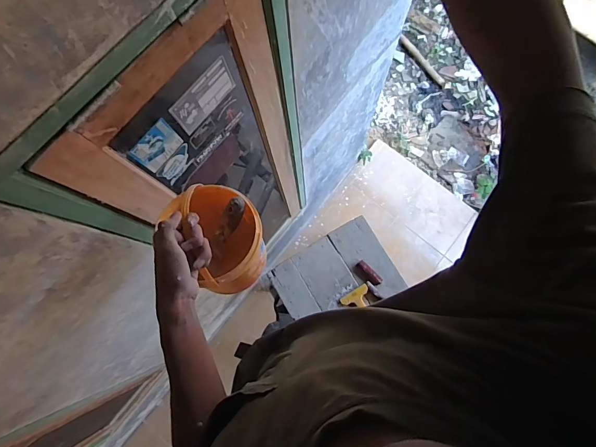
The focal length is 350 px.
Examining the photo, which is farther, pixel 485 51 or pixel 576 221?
pixel 485 51

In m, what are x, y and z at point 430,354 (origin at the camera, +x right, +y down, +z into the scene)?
(0.103, 0.101, 0.268)

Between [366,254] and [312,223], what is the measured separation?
3.540 ft

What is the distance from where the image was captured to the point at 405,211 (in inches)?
88.68

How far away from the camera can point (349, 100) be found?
49.40 inches

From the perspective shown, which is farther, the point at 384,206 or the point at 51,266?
the point at 384,206

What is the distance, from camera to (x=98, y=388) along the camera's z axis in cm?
106.2

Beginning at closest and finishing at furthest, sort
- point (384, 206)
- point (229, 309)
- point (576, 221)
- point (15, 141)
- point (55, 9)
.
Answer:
1. point (576, 221)
2. point (55, 9)
3. point (15, 141)
4. point (229, 309)
5. point (384, 206)

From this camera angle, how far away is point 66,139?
1.439 feet

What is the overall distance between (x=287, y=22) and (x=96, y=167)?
404mm

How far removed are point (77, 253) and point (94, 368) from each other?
1.700 feet

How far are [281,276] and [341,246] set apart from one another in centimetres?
22.4

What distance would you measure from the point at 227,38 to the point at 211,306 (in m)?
1.354

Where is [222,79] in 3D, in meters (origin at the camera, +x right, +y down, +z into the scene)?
(-0.129, -0.249, 0.621)

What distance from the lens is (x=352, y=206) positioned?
228.2 centimetres

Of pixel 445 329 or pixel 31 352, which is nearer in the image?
pixel 445 329

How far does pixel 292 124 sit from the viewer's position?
0.978 m

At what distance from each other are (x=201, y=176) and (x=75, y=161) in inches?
11.86

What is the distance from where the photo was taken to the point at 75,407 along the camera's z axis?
1036mm

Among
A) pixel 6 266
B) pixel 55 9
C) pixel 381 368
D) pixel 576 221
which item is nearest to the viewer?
pixel 576 221

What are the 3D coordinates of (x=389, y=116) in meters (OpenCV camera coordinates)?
(0.648, -0.746, 2.454)

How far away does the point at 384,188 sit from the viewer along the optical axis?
230.8 centimetres

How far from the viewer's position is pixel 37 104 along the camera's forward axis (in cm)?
37.4
